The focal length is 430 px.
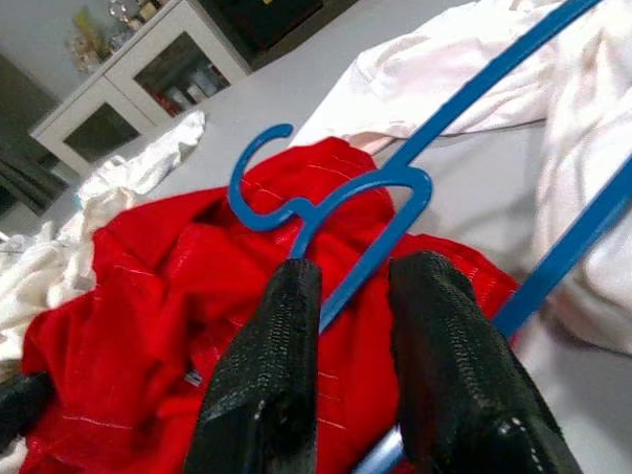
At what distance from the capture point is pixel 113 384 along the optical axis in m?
0.201

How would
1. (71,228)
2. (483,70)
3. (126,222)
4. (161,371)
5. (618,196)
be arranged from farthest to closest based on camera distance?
(71,228)
(126,222)
(161,371)
(483,70)
(618,196)

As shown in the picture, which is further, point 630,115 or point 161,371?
point 161,371

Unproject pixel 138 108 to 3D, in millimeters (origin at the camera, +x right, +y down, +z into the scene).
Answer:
(-556, -404, 1317)

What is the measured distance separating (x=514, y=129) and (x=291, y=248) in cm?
14.2

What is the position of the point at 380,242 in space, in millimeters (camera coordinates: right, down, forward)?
(25, 2, 166)

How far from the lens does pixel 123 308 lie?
0.221 m

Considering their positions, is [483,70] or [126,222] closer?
[483,70]

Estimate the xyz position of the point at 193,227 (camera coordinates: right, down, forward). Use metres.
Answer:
(-0.070, -0.005, 0.241)

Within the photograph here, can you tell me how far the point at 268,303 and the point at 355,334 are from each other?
8.3 centimetres

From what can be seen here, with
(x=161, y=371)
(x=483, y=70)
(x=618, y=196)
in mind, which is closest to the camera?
(x=618, y=196)

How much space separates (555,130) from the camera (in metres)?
0.179

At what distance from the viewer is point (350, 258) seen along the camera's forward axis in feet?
0.592

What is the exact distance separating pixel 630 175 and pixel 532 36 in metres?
0.066

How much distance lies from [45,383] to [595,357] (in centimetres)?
26.3

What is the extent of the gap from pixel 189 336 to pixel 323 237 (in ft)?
0.261

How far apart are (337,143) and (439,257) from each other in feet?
0.651

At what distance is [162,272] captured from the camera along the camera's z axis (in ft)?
0.773

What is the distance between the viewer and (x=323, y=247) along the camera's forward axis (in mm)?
188

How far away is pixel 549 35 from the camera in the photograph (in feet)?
0.485

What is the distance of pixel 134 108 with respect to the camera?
1316 millimetres

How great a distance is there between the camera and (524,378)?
61mm

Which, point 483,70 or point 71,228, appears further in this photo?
point 71,228
